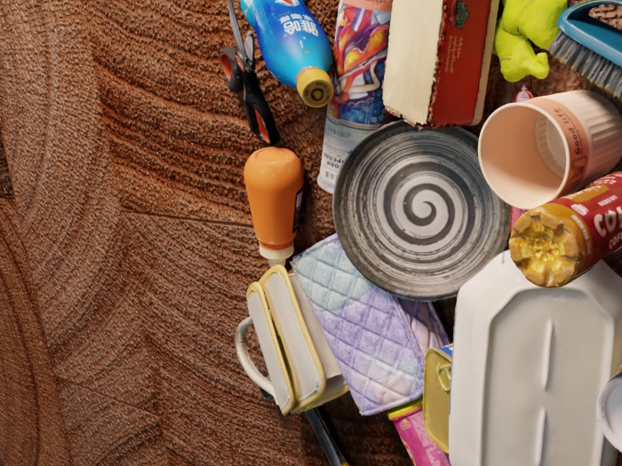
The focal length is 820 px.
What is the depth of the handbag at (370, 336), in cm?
87.2
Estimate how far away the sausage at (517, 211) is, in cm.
74.2
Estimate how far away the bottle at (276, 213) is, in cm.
94.7
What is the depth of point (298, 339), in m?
0.94
